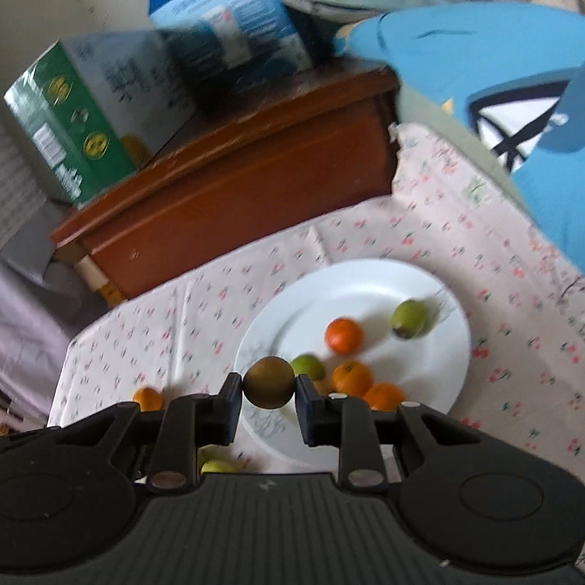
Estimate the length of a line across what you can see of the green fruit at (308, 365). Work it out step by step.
Actual size ≈ 2.8 cm
Edge pixels: (291, 361), (324, 370)
Size in pixels = sqrt((324 - 291)^2 + (370 - 361)^2) = 34 px
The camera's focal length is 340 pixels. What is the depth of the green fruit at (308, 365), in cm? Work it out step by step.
Depth = focal length * actual size / size in pixels = 340 * 2.8 / 34 = 28.0 cm
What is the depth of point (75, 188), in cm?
36.1
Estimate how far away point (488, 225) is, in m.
0.229
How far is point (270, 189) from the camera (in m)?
0.396
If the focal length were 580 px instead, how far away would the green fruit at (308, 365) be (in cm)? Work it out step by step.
Depth = focal length * actual size / size in pixels = 580 * 2.8 / 34 = 47.8 cm
